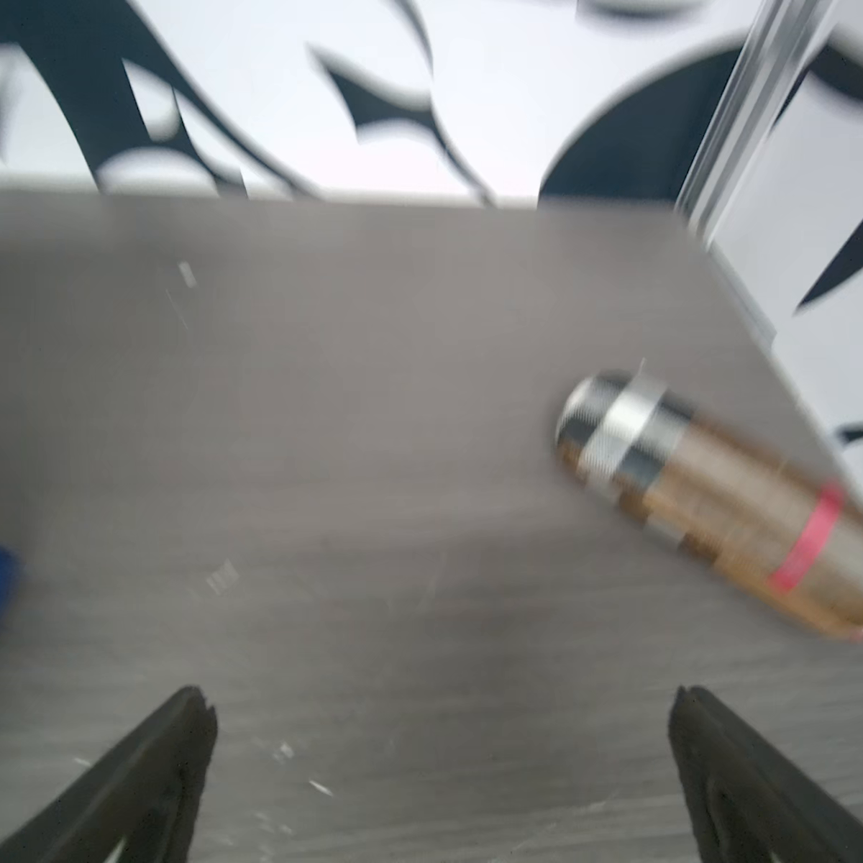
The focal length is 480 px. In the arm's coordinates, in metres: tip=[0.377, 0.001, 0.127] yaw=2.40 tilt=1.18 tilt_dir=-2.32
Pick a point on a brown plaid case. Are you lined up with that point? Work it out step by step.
Brown plaid case: pixel (780, 528)
Spot straight below the gripper: (446, 789)
Error right in the picture ≈ 0.141 m
Error up in the picture ≈ 0.084 m
Picture right, in the arm's axes = (cos(yaw), sin(yaw)) = (cos(2.40), sin(2.40)) = (-0.737, 0.675)
Picture up, in the arm's axes = (-sin(yaw), cos(yaw)) = (-0.675, -0.737)
Move = error right × picture right + error up × picture up = 0.141 × (-0.737, 0.675) + 0.084 × (-0.675, -0.737) = (-0.161, 0.033) m
Target = tip + move = (0.377, 0.001) + (-0.161, 0.033) = (0.216, 0.034) m
Length of the move = √((-0.161)² + 0.033²) = 0.164 m
Lined up (within 0.02 m)? 0.164 ≥ 0.02, so no
